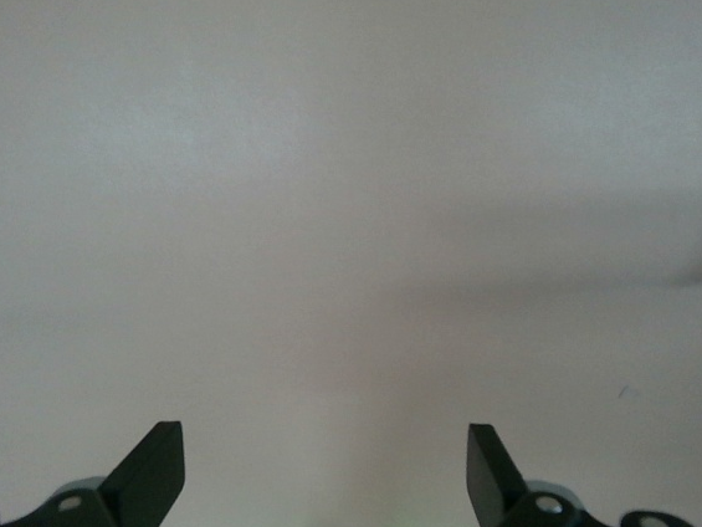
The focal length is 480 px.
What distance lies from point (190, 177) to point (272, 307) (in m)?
0.19

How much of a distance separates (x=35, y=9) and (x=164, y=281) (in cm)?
34.1

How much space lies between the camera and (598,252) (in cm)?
59.5

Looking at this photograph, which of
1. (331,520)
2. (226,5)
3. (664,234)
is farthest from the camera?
(331,520)

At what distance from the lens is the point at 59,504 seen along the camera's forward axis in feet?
0.36

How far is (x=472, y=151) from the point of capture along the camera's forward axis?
574 millimetres

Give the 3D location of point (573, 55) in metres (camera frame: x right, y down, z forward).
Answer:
(0.256, -0.239, 0.550)

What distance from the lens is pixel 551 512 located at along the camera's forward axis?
10.0cm

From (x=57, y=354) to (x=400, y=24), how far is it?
0.60 m

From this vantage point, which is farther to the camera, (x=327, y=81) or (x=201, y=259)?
(x=201, y=259)

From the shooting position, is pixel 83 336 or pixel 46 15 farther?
pixel 83 336

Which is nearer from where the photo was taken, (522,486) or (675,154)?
(522,486)

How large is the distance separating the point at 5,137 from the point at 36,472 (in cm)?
45.7

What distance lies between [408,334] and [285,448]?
0.23 metres

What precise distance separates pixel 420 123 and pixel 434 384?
333 mm

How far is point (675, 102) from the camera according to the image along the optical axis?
21.96 inches

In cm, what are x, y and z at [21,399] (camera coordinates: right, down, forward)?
(-44.7, 18.5, 65.0)

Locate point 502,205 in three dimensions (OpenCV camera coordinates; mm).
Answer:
(185, -70, 586)

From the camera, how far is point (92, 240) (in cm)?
60.4

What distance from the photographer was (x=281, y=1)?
0.55 m

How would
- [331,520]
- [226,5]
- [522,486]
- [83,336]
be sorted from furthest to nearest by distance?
1. [331,520]
2. [83,336]
3. [226,5]
4. [522,486]

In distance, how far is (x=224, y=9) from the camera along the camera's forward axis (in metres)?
0.55

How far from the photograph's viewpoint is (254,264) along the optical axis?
60.6 centimetres
